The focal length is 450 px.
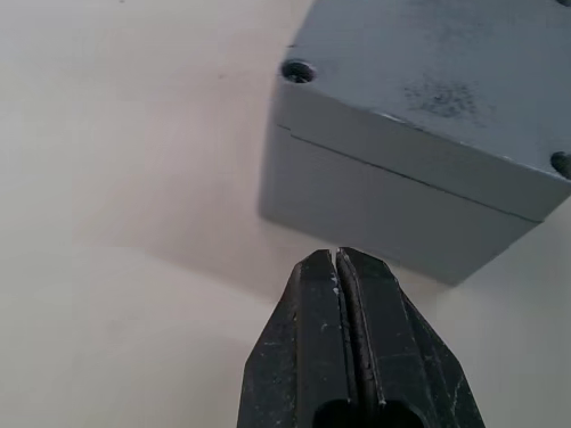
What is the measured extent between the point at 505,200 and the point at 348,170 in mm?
39

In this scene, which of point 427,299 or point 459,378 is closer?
point 459,378

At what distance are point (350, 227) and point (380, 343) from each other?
0.070m

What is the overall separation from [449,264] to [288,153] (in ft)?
0.188

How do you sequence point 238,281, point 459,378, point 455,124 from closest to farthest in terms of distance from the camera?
point 459,378
point 455,124
point 238,281

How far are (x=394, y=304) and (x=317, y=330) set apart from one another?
1.3 cm

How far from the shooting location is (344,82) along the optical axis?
101 mm

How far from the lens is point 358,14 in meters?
0.118

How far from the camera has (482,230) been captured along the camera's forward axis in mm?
116

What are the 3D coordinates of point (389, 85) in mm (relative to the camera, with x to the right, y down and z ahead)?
(24, -29, 103)

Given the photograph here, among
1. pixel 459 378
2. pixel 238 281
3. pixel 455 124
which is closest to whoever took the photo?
pixel 459 378

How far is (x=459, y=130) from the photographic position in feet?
0.323

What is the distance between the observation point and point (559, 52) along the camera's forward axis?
118 mm

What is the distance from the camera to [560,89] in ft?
0.360

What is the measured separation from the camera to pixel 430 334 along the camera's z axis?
0.067m

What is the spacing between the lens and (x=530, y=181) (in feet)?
0.323

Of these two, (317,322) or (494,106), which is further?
(494,106)

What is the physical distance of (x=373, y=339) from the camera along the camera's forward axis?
0.206 feet

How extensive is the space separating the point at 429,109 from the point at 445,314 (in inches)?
2.79

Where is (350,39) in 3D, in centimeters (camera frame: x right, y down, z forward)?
(1.6, -4.3, 11.0)

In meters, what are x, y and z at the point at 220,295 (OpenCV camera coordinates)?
(-0.019, 0.024, 0.131)
